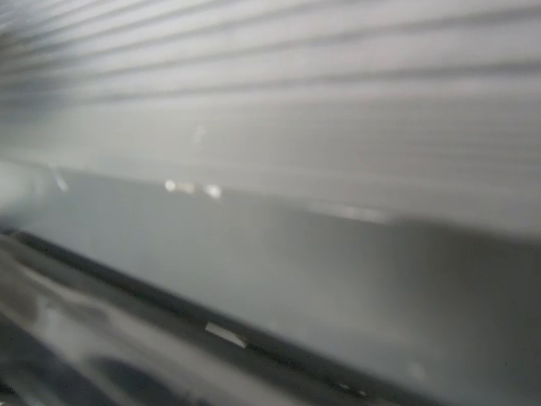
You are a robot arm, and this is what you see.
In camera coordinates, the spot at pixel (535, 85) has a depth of 4.1 centimeters.
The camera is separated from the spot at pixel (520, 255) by 3.5 centimeters.
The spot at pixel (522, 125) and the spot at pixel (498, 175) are 0.7 centimeters apart.
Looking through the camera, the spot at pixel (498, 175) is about 3.9 centimeters away.
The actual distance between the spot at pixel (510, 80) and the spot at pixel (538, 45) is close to 0.5 centimeters.
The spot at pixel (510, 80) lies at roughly 4.3 centimeters from the camera.
